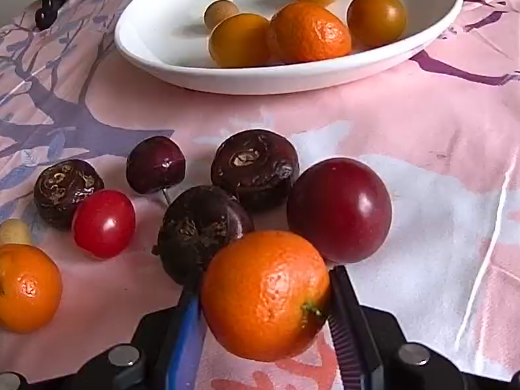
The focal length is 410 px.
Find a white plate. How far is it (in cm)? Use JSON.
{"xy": [163, 37], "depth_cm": 29.7}
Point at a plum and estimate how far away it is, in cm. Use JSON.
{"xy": [339, 204], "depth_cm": 13.9}
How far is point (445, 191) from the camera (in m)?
0.17
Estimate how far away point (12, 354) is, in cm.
14.7
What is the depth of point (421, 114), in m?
0.20
